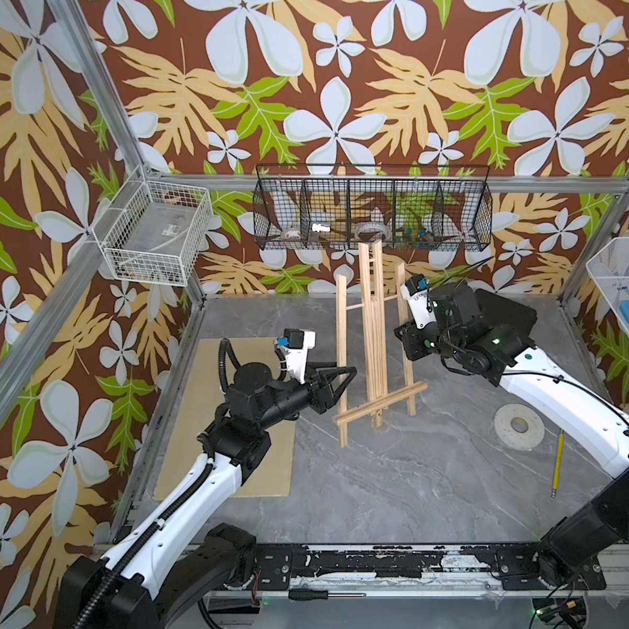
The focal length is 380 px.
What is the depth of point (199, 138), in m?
0.880
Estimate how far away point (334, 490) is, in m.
0.857
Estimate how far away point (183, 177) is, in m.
0.949
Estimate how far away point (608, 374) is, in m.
1.065
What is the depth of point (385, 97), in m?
0.812
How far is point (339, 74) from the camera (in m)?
0.776
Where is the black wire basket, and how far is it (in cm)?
(305, 206), 98.3 cm
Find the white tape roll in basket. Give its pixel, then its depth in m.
(372, 230), 1.000 m
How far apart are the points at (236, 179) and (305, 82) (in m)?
0.288
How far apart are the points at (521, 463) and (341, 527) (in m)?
0.437
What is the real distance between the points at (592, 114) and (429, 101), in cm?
36.4
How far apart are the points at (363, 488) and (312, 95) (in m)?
0.855
